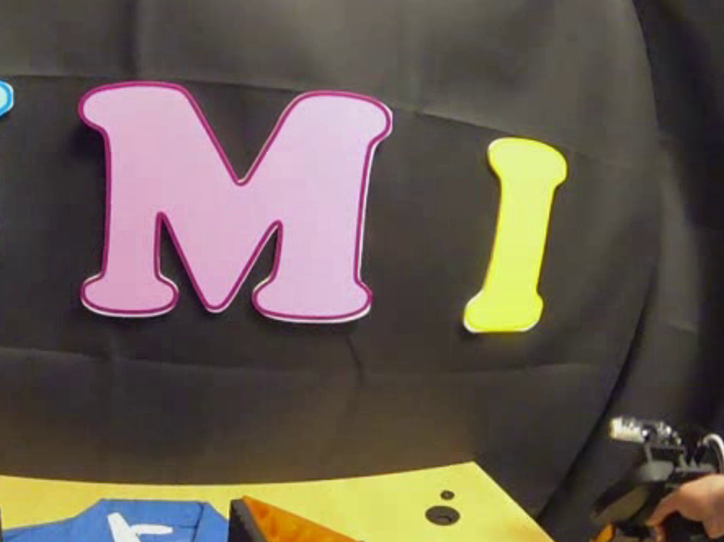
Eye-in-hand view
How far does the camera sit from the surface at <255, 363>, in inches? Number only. 26.3
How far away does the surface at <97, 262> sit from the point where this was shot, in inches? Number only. 21.5
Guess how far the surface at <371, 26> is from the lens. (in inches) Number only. 22.5
